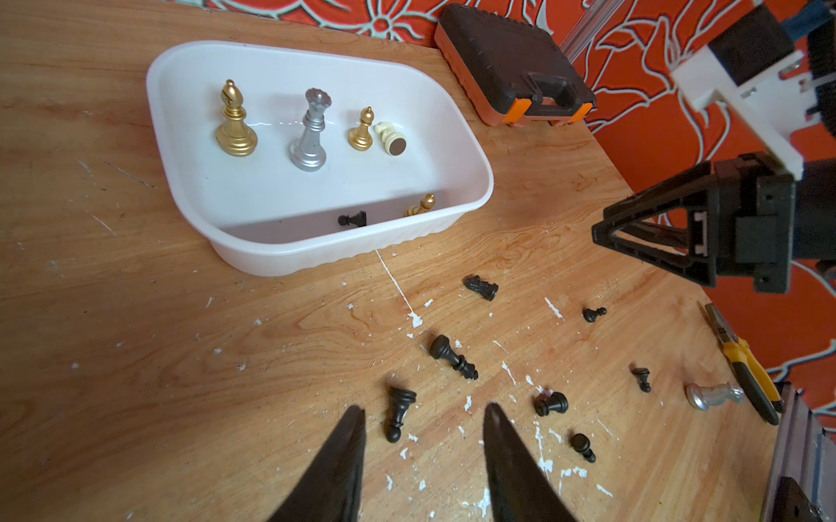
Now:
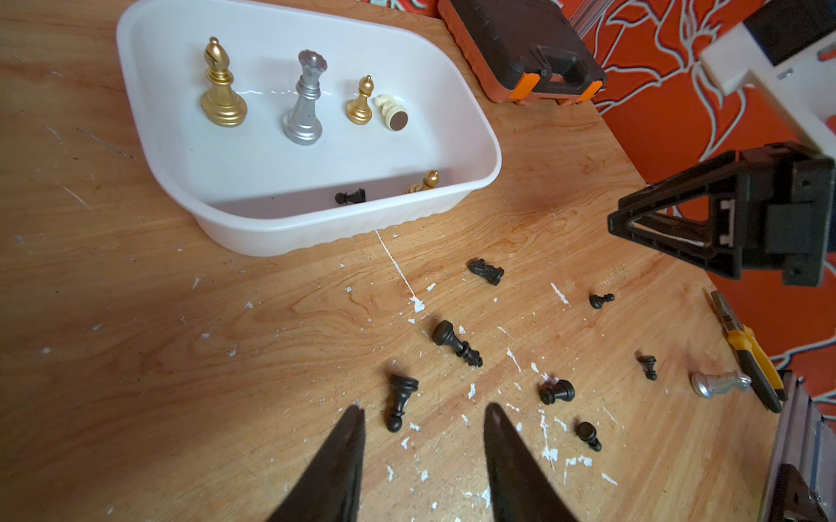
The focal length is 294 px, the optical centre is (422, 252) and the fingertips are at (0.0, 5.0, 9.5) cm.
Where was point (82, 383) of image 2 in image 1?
[107, 395]
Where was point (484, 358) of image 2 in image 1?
[480, 371]
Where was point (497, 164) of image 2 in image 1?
[490, 186]
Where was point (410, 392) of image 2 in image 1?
[408, 404]
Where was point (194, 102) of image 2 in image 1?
[210, 135]
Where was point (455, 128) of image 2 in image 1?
[451, 153]
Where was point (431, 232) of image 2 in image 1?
[429, 250]
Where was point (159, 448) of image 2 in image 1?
[175, 456]
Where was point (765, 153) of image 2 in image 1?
[735, 166]
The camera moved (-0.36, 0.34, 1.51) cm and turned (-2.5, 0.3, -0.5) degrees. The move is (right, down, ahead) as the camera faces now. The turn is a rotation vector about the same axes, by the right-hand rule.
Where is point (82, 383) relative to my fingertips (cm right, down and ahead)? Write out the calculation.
Same point in image 1: (107, 395)
Lens distortion: small
With the camera's turn undone = (107, 395) rotated by (2.5, -0.3, 0.5) degrees = (109, 378)
Disparity in x = 109 - 82 = 27 px
Pixels from centre = 109 - 422 = -313 px
Depth = (focal length * move right - pixels from centre * move ahead) / disparity = (294 * (-0.36) - (-313) * 1.51) / 27 = (-105.84 - (-472.63)) / 27 = 366.79 / 27 = 13.6 cm
Right of the camera ~ -15.8 cm
Down from the camera ~ 5.7 cm
Offset = (right, down, depth) - fingertips = (-15.8, 5.7, 13.6) - (0.0, 5.0, 9.5) = (-15.8, 0.7, 4.1) cm
Is that point where the fingertips would close? no
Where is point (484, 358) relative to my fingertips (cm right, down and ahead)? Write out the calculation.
Same point in image 1: (480, 371)
Lens distortion: small
With the camera's turn undone = (480, 371) rotated by (2.5, -0.3, 0.5) degrees = (476, 357)
Disparity in x = 476 - 484 = -8 px, too small to triangulate
Estimated depth ~ 24.7 cm
Right of the camera ~ 5.2 cm
Down from the camera ~ 8.4 cm
Offset = (right, down, depth) - fingertips = (5.2, 8.4, 24.7) - (0.0, 5.0, 9.5) = (5.2, 3.4, 15.2) cm
Is that point where the fingertips would close? no
